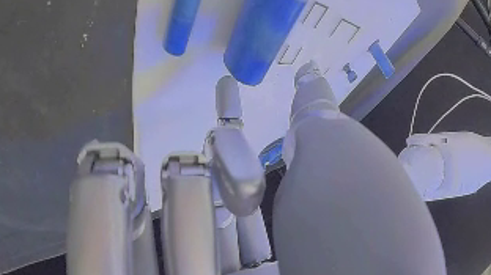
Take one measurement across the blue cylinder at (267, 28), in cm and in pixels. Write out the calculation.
Actual size ≈ 2.9 cm
Edges: (240, 15), (285, 37)
Size in the image = √((285 − 240)² + (37 − 15)²) = 50 px
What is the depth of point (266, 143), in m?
0.360
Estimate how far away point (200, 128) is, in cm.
20.9
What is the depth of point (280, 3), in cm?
10.6
